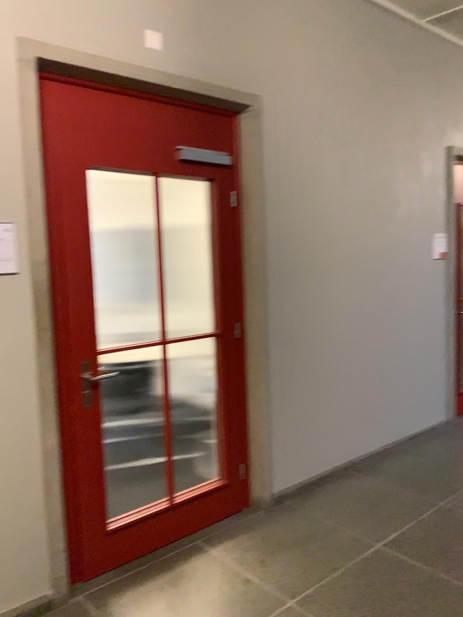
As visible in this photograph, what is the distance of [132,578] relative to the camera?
98.2 inches

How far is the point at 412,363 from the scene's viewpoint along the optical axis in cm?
431

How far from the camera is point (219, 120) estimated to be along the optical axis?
2951 mm

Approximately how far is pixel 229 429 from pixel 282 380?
1.51 feet

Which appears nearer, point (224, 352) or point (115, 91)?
point (115, 91)

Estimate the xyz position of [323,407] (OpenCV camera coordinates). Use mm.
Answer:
(638, 728, 3531)

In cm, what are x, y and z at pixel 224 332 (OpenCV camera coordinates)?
(-4, 18, 300)

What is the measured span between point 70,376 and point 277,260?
144 centimetres

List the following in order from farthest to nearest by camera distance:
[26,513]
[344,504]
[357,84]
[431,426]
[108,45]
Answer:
[431,426], [357,84], [344,504], [108,45], [26,513]

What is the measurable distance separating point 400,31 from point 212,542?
12.8 feet

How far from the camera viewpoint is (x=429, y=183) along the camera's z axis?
4414 mm

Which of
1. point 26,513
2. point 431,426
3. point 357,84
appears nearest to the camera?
point 26,513

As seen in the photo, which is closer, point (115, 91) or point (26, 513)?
point (26, 513)

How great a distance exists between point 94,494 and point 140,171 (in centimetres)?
160

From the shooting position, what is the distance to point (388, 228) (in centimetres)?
399

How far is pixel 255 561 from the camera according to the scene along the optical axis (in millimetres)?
2570

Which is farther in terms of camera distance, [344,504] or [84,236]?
[344,504]

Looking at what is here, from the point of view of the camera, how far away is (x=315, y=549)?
2672 mm

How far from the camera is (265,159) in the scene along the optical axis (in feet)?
10.1

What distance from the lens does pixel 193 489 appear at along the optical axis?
2.89 meters

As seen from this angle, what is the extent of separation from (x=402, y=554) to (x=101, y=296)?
2.00m

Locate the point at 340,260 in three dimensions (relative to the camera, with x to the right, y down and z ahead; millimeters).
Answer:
(769, -291, 3600)

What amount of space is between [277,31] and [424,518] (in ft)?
9.94
